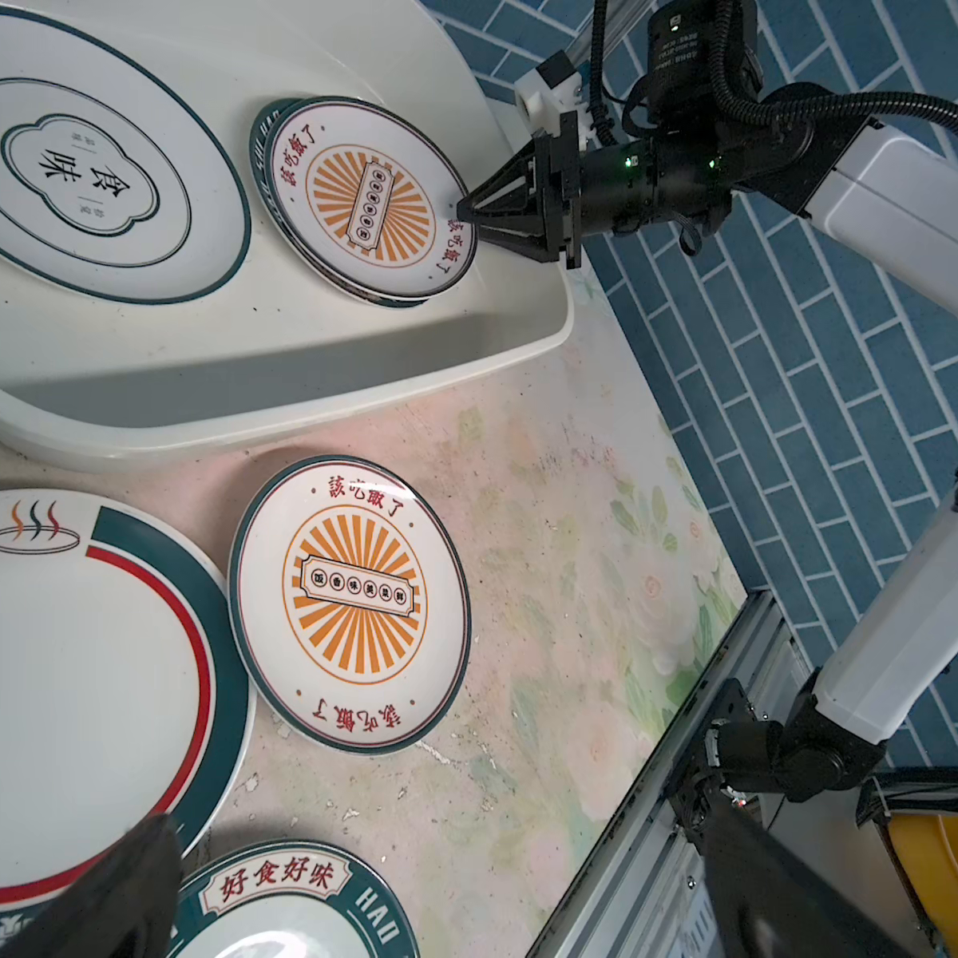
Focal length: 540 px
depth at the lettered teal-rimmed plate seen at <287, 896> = 27.7 centimeters.
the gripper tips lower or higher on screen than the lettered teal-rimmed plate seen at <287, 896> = Higher.
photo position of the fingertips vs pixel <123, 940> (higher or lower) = Higher.
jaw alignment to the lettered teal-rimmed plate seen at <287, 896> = Left 7.6 centimeters / down 19.7 centimeters.
